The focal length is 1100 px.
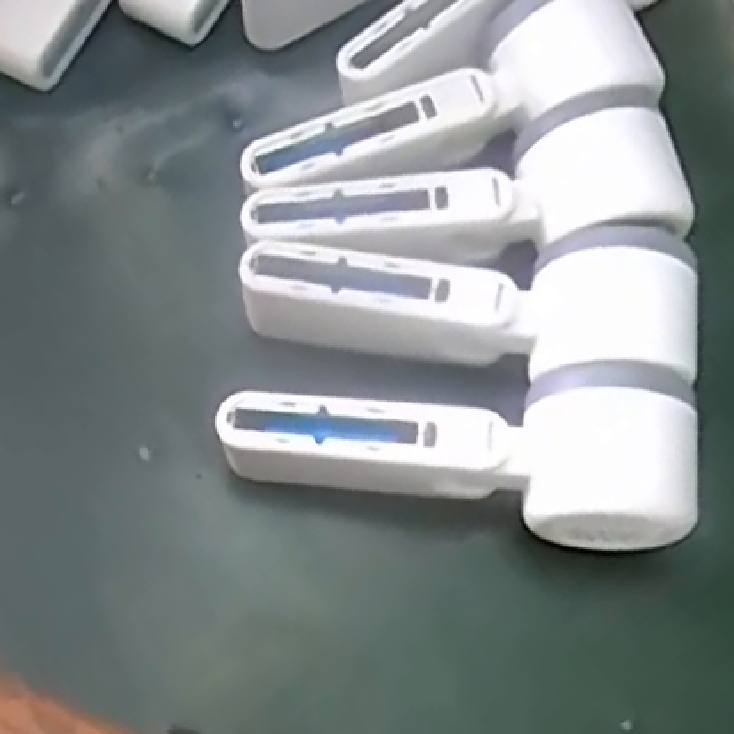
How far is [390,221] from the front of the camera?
42.4 centimetres

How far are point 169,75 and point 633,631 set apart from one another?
304 millimetres

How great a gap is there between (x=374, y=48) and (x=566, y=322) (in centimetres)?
13.3

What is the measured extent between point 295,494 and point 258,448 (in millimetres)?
43

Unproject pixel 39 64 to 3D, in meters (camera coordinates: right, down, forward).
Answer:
(-0.139, -0.128, 0.465)

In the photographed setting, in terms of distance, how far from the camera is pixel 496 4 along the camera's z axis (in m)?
0.457

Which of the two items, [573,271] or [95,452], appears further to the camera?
[95,452]

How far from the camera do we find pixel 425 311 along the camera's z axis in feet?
1.344

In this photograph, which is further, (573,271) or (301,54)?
(301,54)

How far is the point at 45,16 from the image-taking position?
463mm

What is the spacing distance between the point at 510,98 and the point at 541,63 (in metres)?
0.017

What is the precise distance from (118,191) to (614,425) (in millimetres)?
224

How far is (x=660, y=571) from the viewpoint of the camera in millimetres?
420

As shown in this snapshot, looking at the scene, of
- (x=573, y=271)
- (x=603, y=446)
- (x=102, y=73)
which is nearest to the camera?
(x=603, y=446)

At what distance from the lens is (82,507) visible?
52.2 cm

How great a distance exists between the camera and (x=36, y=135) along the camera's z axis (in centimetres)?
46.8

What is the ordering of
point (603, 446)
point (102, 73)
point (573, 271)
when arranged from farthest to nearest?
point (102, 73) > point (573, 271) > point (603, 446)

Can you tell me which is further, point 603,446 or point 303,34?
point 303,34

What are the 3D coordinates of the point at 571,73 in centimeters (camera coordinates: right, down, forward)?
(7.7, -11.2, 45.1)

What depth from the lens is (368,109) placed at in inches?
17.32

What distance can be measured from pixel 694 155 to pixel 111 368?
0.265 m

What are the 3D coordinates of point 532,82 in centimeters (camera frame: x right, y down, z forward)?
(6.2, -11.0, 45.3)

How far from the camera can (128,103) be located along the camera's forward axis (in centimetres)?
48.4
